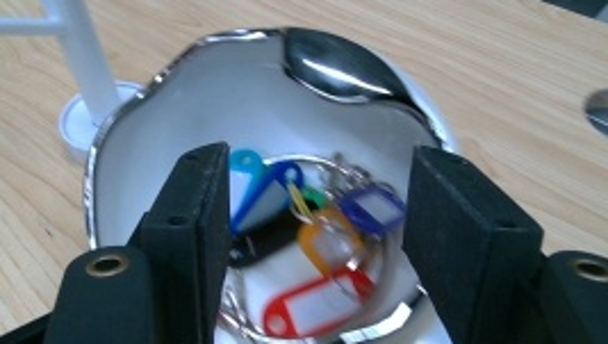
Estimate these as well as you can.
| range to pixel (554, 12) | 14.6 inches. |
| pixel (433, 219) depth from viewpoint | 3.7 inches. |
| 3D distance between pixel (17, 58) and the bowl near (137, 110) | 8.5 inches. |
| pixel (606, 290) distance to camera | 2.6 inches. |
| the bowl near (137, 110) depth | 7.5 inches. |
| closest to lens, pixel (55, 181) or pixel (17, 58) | Pixel (55, 181). |
